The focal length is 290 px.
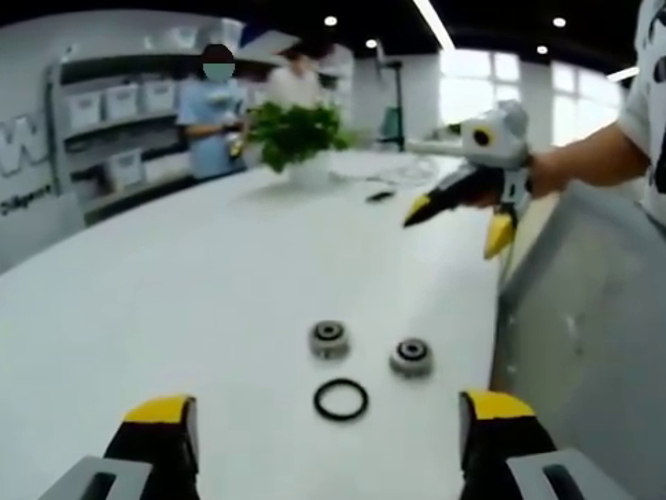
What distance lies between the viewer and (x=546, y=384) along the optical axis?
200 mm

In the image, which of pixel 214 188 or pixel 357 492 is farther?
pixel 214 188

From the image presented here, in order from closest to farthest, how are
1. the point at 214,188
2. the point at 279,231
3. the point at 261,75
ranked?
the point at 279,231 → the point at 214,188 → the point at 261,75

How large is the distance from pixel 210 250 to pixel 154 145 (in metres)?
2.622

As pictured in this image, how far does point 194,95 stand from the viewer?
5.007 feet

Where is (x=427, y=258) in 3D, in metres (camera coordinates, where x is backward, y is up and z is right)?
(-0.468, -0.014, 0.156)

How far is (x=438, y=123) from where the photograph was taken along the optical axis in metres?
4.513

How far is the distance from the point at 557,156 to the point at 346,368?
389 mm

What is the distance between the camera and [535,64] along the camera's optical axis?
3291 mm

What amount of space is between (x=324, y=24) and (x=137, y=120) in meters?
3.737

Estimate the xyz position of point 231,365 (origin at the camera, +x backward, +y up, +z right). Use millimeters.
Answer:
(-270, -117, -103)

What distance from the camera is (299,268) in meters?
0.456

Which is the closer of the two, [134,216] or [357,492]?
[357,492]

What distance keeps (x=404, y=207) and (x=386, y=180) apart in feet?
1.160

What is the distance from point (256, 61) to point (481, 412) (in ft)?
11.094

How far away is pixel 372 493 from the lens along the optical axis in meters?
0.149

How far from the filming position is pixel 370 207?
0.744 metres

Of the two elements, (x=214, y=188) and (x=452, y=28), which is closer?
(x=214, y=188)

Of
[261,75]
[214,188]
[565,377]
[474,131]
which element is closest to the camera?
[565,377]

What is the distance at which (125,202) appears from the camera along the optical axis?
2.180 meters

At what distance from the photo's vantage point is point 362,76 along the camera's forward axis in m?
4.556

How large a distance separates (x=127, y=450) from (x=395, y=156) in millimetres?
1838

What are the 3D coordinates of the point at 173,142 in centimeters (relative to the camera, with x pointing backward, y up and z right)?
(-257.5, 112.5, -163.4)
